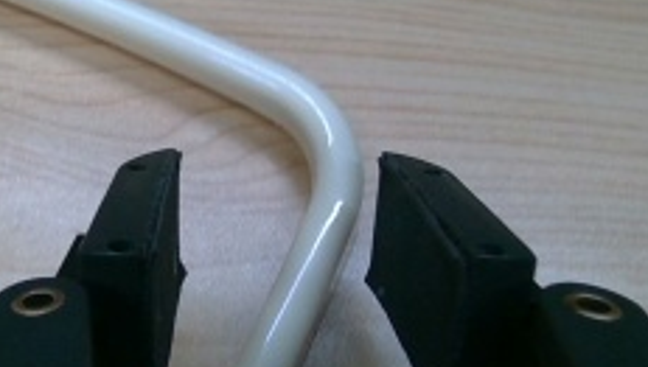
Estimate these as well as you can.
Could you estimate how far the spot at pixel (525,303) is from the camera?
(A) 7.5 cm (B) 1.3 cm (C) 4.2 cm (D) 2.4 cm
(A)
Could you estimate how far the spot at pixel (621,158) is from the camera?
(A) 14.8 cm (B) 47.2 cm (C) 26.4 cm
(A)
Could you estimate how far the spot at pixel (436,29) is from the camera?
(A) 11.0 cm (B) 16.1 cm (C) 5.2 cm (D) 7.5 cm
(B)
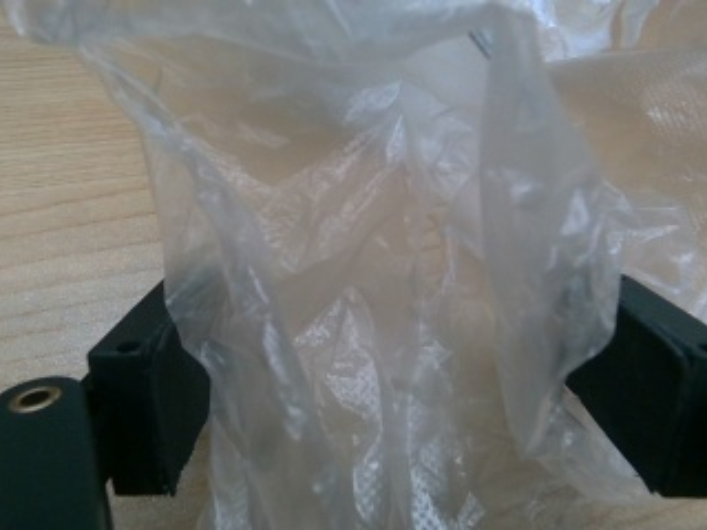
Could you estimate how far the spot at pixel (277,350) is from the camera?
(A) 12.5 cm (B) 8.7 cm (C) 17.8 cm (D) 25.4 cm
(B)
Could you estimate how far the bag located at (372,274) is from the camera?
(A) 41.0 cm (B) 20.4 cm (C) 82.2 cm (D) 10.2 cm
(D)
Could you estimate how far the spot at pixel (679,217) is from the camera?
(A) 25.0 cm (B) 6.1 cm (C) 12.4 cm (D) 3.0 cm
(C)
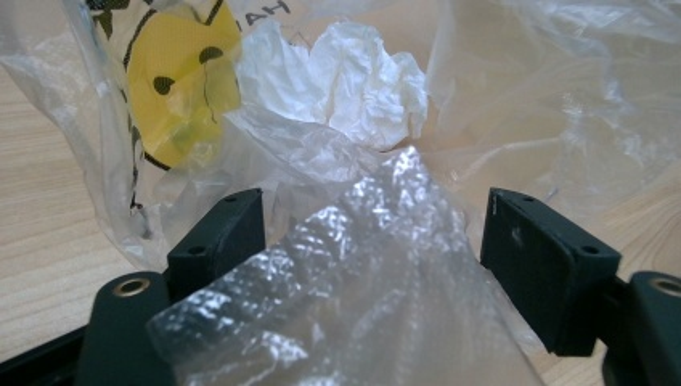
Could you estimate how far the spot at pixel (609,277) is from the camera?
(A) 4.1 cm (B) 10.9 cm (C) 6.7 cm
(C)
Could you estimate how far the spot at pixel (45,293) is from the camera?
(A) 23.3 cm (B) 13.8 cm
(B)
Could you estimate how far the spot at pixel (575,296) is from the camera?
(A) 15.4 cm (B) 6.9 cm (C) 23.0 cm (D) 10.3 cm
(B)
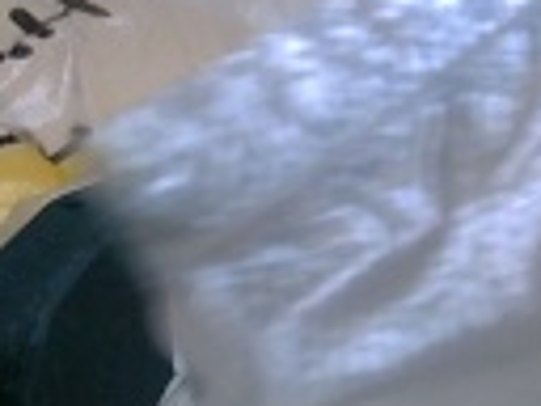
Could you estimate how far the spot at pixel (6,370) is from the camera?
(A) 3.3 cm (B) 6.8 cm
(B)
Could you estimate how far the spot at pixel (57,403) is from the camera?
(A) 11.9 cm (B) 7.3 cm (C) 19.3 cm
(B)
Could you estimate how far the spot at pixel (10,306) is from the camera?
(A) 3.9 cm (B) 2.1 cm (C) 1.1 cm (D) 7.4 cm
(D)
